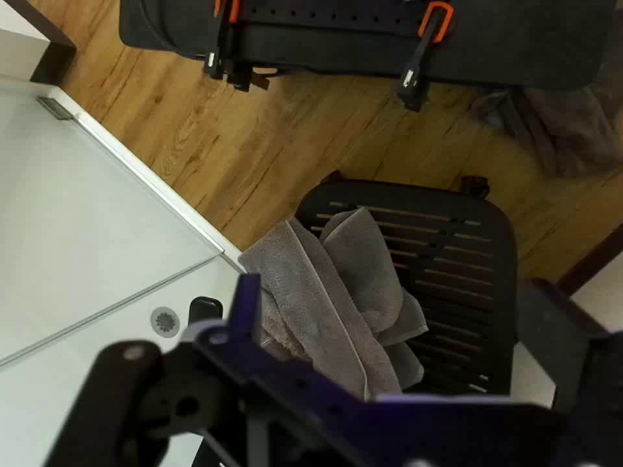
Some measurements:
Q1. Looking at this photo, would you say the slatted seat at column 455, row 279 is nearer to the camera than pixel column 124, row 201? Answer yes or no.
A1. yes

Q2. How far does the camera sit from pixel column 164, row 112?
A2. about 147.2 cm

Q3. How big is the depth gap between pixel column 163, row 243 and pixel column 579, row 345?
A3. about 118.2 cm

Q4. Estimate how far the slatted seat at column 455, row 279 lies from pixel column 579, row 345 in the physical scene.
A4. about 76.5 cm

